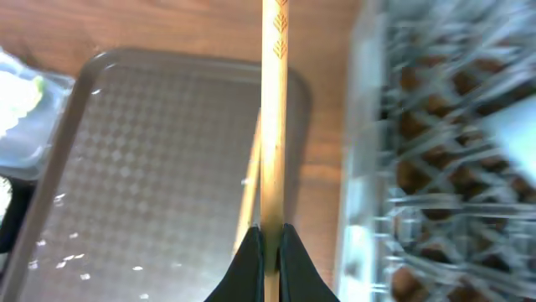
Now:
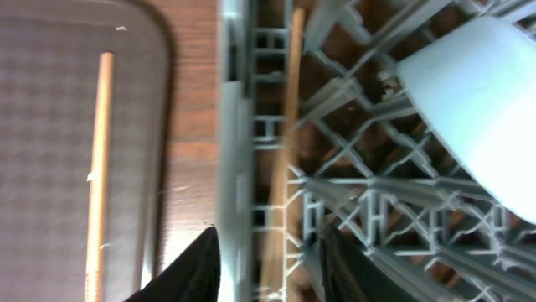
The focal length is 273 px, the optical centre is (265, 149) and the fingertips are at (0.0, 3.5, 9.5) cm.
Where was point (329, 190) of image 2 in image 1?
[427, 206]
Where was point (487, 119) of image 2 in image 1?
out of view
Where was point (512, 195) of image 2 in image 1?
out of view
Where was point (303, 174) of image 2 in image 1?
[405, 194]
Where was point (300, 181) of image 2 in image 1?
[403, 199]
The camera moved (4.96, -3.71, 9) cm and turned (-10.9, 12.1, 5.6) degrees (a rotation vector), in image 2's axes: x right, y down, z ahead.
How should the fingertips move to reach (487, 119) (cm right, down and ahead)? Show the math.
In image 1: out of view, so can't triangulate
Estimated depth ≈ 11.9 cm
Right of the camera = (x - centre x) × depth / focal length = (487 - 265) × 11.9 / 273 = 9.7 cm
Down from the camera = (y - centre y) × depth / focal length = (119 - 149) × 11.9 / 273 = -1.3 cm
Offset = (right, down, depth) - fingertips = (9.7, -1.3, 11.9) - (0.0, 3.5, 9.5) = (9.7, -4.8, 2.4) cm
If I closed now, would that point be between the fingertips? no
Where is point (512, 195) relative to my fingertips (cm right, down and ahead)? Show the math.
In image 1: out of view, so can't triangulate
Estimated depth ≈ 12.1 cm
Right of the camera ≈ 11.1 cm
Down from the camera ≈ 2.0 cm
Offset = (right, down, depth) - fingertips = (11.1, 2.0, 12.1) - (0.0, 3.5, 9.5) = (11.1, -1.5, 2.6) cm
If I closed now, would that point be between the fingertips? no
